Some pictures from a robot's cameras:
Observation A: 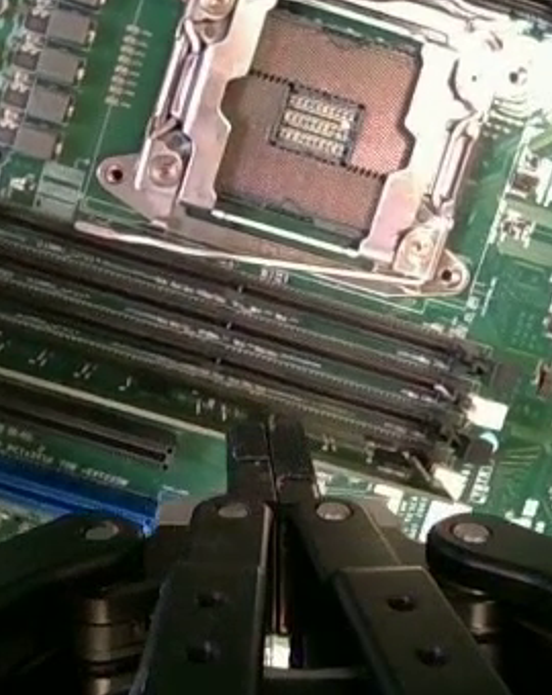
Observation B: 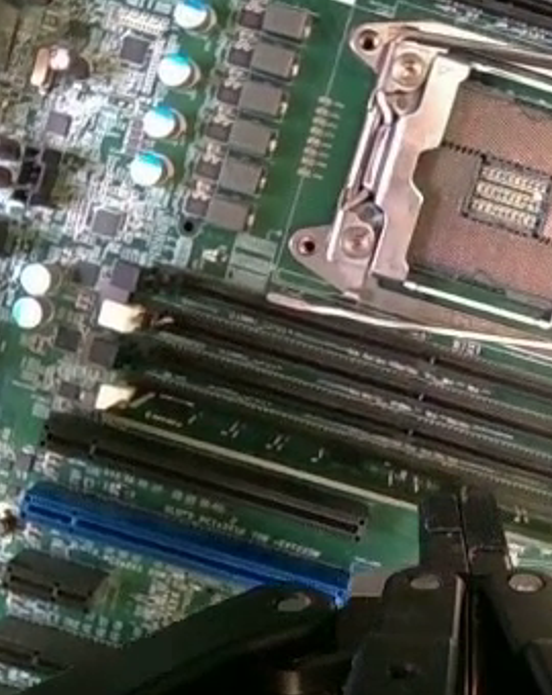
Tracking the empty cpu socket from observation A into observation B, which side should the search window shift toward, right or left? right
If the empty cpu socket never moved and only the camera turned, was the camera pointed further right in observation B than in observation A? no
